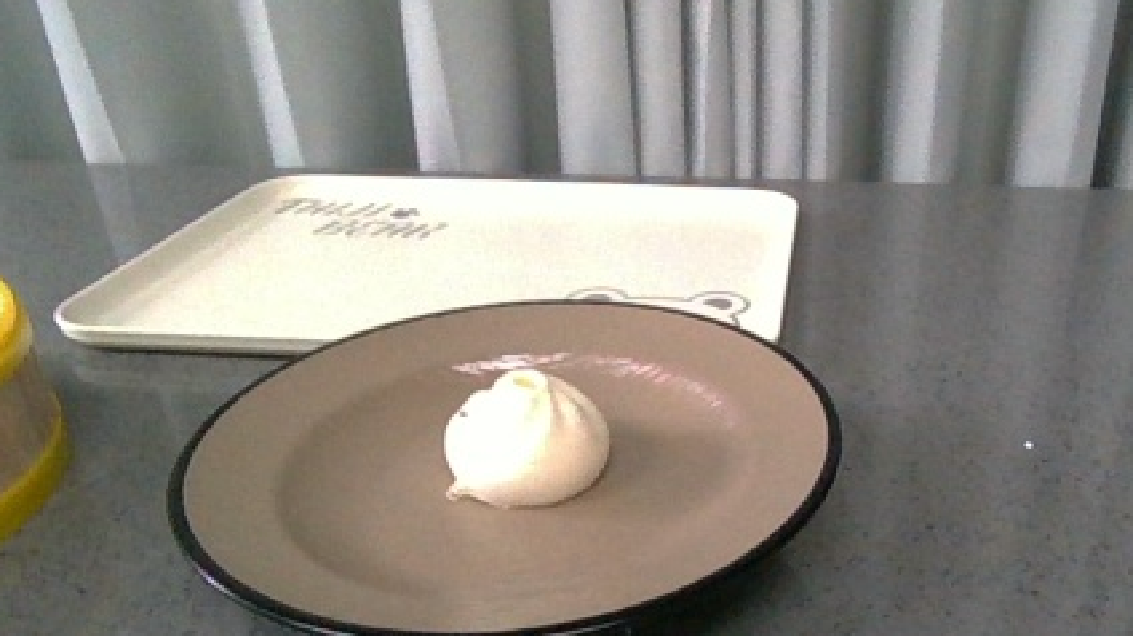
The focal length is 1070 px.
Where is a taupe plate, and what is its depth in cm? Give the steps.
Pixel: (308, 506)
Edges: (169, 507), (837, 443)
Size in pixels = √((837 - 169)² + (507 - 443)²) = 671 px
True size ≈ 21.5 cm
Depth = focal length × true size / size in pixels = 1070 × 21.5 / 671 = 34.3 cm
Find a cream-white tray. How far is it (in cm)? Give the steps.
Pixel: (303, 260)
Edges: (114, 270), (790, 248)
Size in pixels = √((790 - 114)² + (270 - 248)²) = 676 px
True size ≈ 39.0 cm
Depth = focal length × true size / size in pixels = 1070 × 39.0 / 676 = 61.7 cm
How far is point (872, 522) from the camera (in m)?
0.409
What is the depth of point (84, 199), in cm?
76.7
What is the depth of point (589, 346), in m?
0.456
